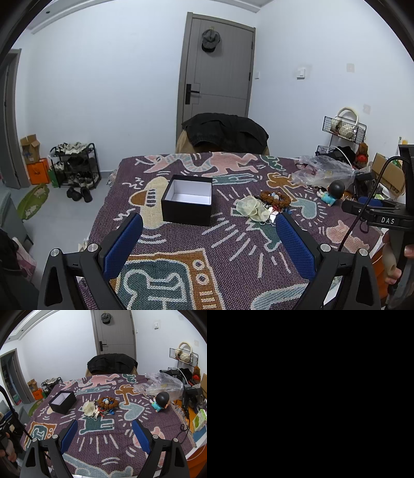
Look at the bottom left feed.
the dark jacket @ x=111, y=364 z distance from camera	72.8 cm
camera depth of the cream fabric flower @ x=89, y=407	32.4 cm
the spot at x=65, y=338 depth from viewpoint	124.4 cm
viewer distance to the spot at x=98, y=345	143.0 cm
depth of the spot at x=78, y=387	54.7 cm
